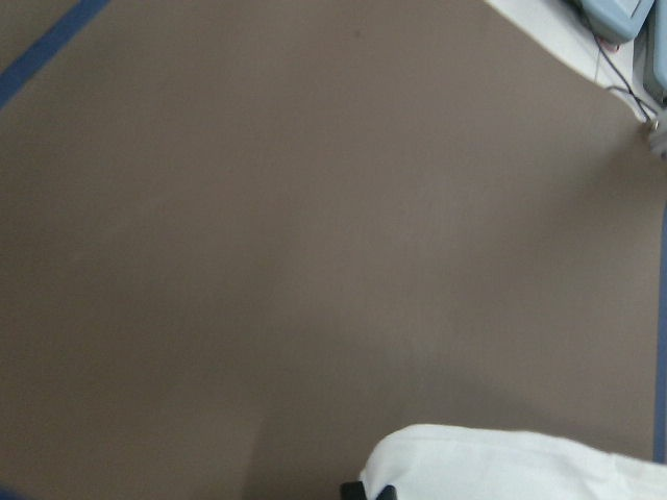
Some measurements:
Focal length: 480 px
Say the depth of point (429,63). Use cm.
33.0 cm
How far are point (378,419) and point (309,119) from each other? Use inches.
6.4 in
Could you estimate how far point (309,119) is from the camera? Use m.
0.272 m
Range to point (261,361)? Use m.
0.215 m
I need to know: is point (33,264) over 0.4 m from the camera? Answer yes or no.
no
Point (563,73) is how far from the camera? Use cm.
39.0 cm
